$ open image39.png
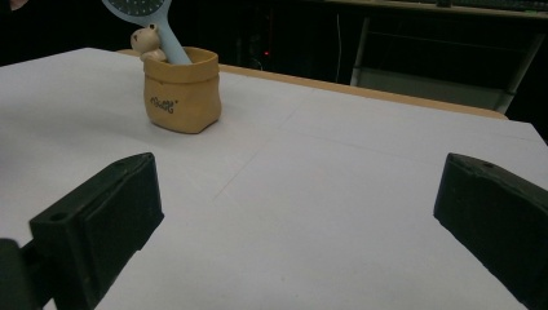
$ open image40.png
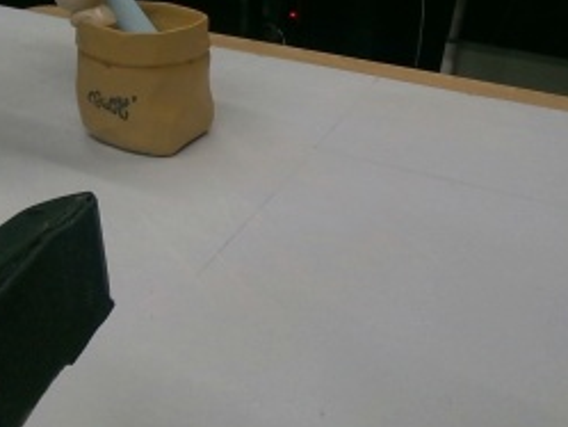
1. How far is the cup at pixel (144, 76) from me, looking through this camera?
About 0.279 m
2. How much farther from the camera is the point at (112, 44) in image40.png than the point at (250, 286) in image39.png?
0.109 m
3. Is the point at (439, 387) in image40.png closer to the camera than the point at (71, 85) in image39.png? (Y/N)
Y
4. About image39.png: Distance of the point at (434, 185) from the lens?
About 0.244 m
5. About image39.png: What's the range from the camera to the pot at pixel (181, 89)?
About 0.279 m
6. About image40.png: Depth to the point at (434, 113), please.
About 0.374 m
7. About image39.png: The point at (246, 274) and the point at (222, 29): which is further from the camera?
The point at (222, 29)
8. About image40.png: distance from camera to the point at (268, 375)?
About 0.182 m
